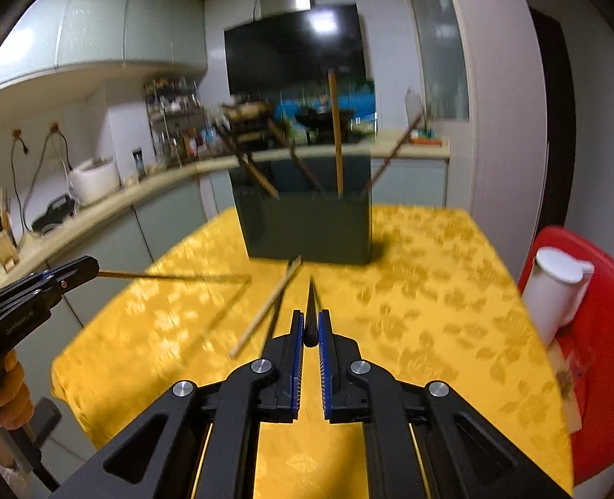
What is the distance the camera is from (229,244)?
0.499 metres

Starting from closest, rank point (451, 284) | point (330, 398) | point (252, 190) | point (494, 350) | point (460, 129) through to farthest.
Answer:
point (330, 398), point (494, 350), point (451, 284), point (252, 190), point (460, 129)

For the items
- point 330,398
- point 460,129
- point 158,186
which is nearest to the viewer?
point 330,398

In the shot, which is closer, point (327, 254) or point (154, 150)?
point (327, 254)

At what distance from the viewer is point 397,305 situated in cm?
28.9

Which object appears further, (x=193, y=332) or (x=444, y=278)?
(x=444, y=278)

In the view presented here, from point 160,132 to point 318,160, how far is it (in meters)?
1.425

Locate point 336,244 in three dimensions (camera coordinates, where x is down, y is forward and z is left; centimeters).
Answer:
(-0.7, 36.5, -4.3)

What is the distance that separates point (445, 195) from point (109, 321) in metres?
1.167

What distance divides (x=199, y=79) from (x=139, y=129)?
63.2cm

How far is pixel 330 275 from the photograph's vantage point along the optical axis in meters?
0.365

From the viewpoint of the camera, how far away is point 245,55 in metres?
1.166

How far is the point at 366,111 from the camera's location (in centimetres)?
132.6

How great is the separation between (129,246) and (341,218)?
2.822 ft

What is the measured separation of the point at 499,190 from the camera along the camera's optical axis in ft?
2.061

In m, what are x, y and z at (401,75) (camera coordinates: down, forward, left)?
(-1.045, 1.154, -0.557)

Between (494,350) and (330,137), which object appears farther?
(330,137)

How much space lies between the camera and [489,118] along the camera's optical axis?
0.534 metres

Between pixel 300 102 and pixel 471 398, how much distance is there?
64.24 inches

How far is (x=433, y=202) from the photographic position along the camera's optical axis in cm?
97.2

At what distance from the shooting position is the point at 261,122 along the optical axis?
3.791ft

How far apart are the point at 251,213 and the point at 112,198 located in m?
0.902

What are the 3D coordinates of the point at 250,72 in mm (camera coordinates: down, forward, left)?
(-1077, 1225, 343)
